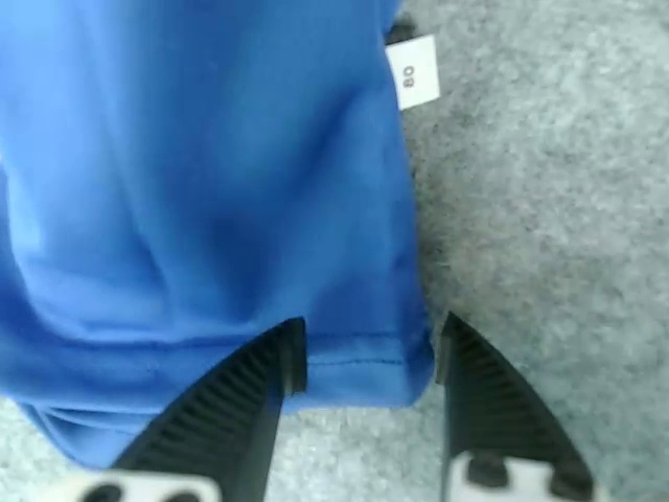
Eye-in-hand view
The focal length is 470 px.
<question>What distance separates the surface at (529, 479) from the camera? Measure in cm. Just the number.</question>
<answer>7.4</answer>
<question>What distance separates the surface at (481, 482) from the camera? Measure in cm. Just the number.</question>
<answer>7.3</answer>
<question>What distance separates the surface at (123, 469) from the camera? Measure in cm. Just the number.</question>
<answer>7.8</answer>
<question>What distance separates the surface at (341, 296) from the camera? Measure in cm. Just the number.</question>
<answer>12.6</answer>
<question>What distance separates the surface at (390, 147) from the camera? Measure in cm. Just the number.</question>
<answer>11.5</answer>
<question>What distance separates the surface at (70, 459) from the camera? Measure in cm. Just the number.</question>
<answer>15.2</answer>
